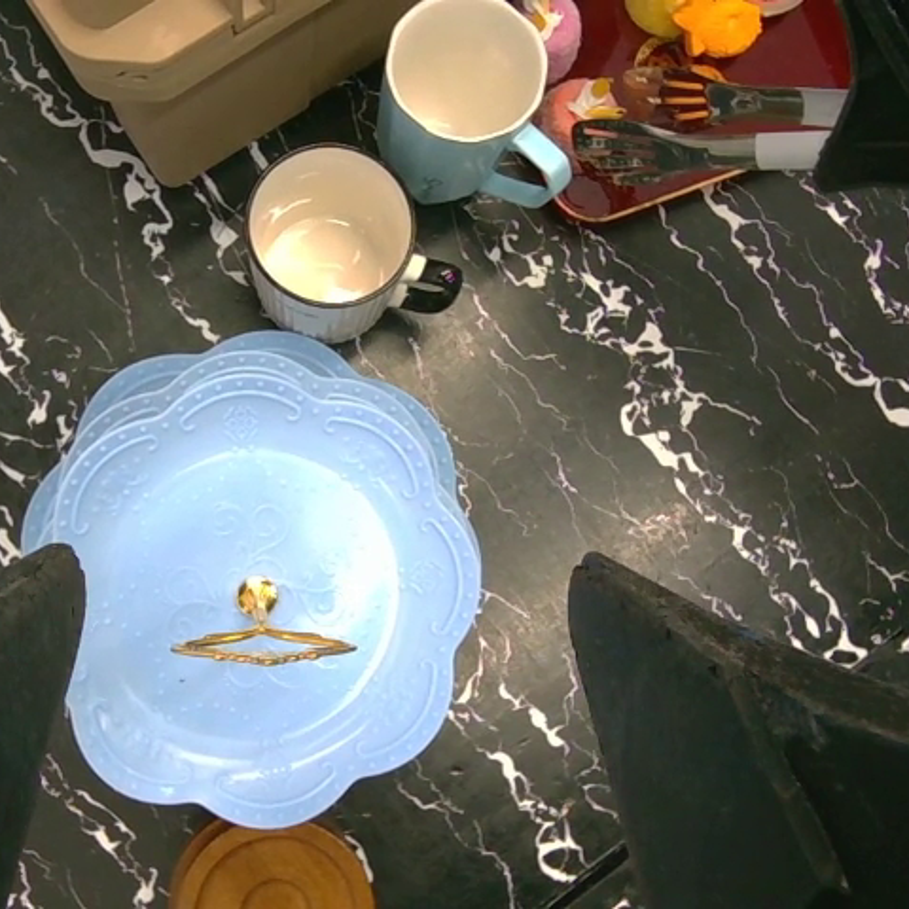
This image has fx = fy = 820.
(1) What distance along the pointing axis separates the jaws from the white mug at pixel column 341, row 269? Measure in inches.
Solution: 10.3
